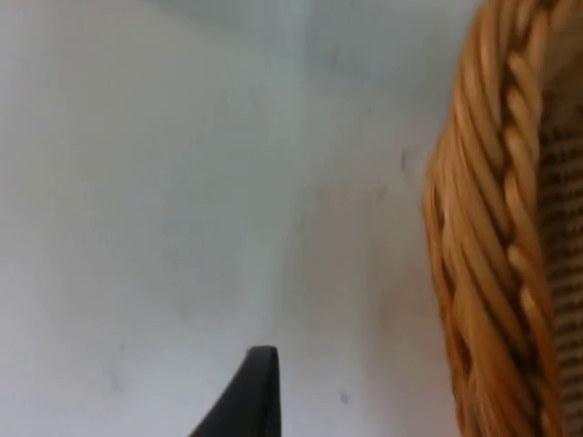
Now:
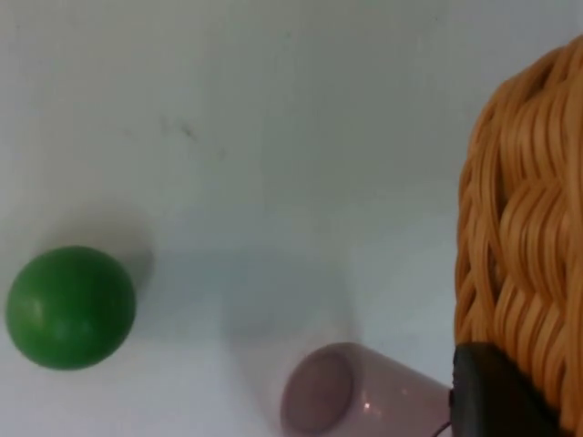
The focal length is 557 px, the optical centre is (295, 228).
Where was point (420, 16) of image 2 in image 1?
out of view
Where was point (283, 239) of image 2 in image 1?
out of view
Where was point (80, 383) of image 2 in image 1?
out of view
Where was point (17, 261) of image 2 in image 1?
out of view
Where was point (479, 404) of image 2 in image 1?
on the gripper
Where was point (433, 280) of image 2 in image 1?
out of view
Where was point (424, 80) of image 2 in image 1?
out of view
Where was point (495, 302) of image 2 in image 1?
moved
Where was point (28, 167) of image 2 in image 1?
out of view
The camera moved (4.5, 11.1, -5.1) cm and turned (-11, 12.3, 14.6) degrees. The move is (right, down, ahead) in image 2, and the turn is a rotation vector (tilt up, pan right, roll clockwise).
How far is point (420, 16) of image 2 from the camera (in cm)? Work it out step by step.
In image 1: out of view, so can't triangulate
Estimated depth ≈ 28.8 cm
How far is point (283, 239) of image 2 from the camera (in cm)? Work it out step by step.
In image 1: out of view, so can't triangulate
Estimated depth ≈ 26.5 cm
